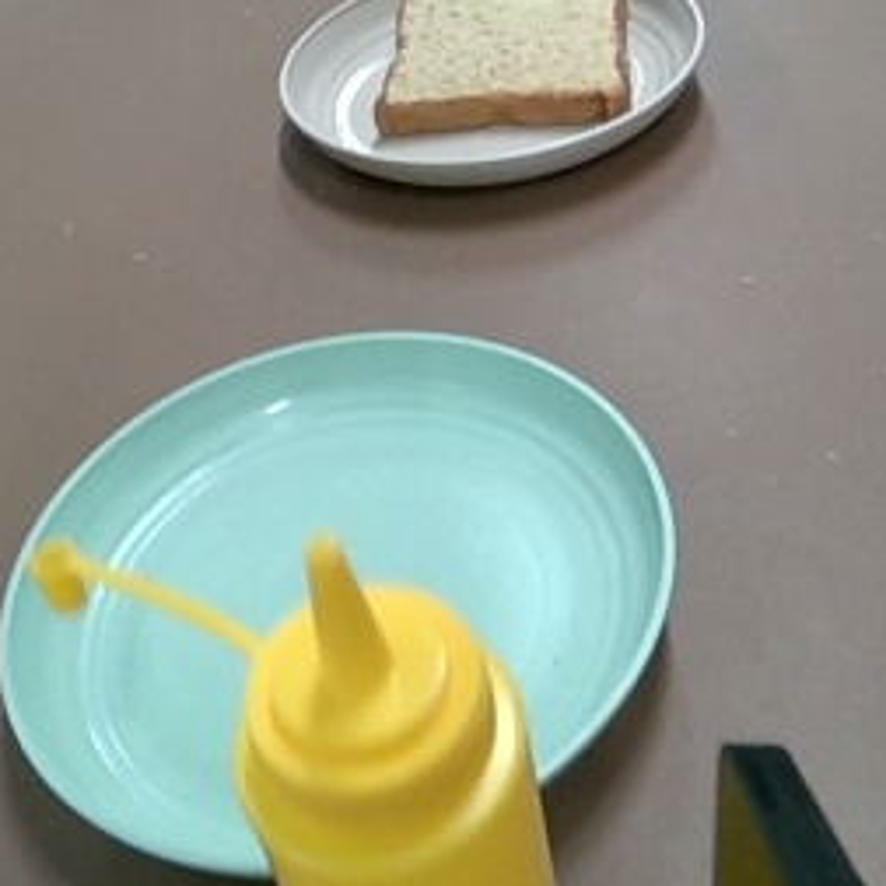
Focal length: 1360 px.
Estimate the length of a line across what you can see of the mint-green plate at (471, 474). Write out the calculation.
Real span ≈ 19.6 cm
Edges: (3, 701), (661, 482)
Span in pixels = √((661 − 3)² + (701 − 482)²) = 693 px
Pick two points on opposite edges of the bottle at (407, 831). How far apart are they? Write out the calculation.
Real span ≈ 4.3 cm
Edges: (272, 855), (541, 808)
Span in pixels = √((541 − 272)² + (855 − 808)²) = 273 px
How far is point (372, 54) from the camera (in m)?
0.679
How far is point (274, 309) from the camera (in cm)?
54.1
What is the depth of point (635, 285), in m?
0.517
